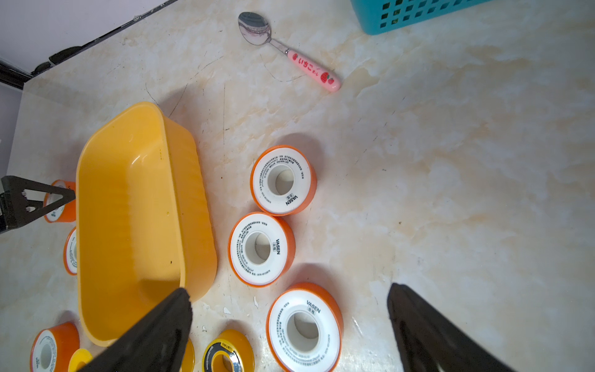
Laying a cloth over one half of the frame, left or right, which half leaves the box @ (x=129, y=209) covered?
left
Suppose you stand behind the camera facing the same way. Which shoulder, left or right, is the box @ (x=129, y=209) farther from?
right
